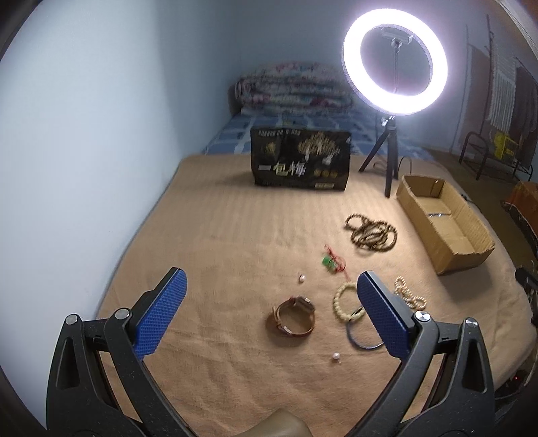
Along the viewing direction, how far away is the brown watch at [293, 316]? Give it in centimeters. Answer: 26.7 centimeters
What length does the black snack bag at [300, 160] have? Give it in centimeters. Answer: 23.5 centimeters
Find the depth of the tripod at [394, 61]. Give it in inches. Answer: 12.2 inches
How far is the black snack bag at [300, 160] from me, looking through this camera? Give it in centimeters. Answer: 47.6 centimeters
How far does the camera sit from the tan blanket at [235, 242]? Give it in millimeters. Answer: 380 millimeters
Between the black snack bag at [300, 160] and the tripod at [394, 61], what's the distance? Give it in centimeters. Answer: 34.7 centimeters
